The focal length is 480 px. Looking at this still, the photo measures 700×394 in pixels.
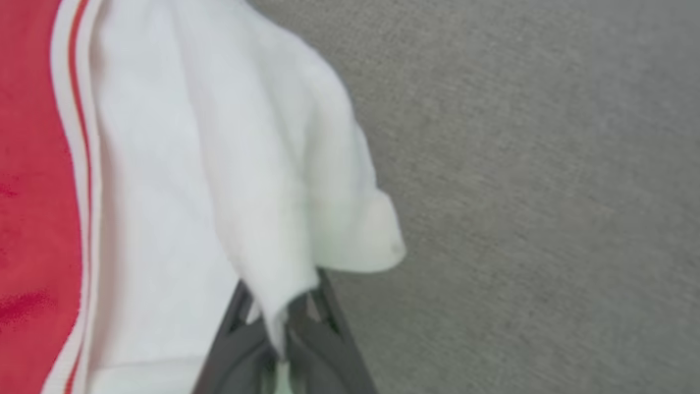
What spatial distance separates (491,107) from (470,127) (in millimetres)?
13

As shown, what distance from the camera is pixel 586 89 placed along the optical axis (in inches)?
8.36

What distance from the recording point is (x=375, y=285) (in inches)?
6.74

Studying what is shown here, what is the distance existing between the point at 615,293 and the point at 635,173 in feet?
0.16

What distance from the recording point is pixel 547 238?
0.608 ft

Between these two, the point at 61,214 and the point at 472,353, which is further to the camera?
the point at 472,353

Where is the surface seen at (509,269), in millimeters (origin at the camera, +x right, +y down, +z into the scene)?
(56, 26, 179)

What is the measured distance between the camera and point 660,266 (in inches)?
7.35

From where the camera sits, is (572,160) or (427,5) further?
(427,5)

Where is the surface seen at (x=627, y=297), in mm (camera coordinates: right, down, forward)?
(97, 35, 181)

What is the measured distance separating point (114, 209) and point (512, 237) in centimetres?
13.8

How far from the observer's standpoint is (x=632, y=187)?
197 mm

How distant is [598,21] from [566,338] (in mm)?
140

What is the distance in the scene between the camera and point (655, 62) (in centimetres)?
22.3

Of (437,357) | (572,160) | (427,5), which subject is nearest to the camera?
(437,357)

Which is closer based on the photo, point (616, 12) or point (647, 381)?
point (647, 381)

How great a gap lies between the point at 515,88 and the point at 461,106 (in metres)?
0.02

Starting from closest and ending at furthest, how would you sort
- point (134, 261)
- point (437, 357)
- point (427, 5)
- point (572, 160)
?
point (134, 261) → point (437, 357) → point (572, 160) → point (427, 5)

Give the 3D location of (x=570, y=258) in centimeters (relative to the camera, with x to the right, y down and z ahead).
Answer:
(7.8, 2.2, 18.4)

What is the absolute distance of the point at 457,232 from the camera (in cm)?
18.2

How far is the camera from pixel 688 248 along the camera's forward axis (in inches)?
7.51

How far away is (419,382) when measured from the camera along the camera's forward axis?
16.2cm

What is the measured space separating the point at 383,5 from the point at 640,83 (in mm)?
110
